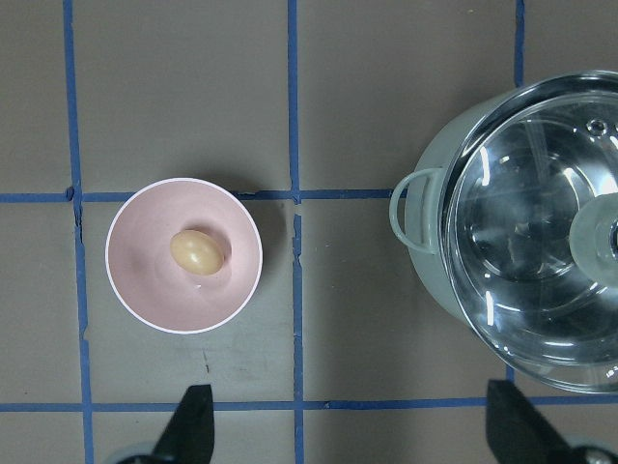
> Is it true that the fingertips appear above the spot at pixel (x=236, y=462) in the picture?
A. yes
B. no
A.
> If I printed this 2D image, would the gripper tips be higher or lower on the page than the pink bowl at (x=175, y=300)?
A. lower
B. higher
A.
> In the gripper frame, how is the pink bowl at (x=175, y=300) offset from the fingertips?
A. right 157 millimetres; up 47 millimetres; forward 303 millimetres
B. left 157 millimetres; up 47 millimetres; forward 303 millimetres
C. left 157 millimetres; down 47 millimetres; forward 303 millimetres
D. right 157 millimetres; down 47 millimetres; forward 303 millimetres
C.
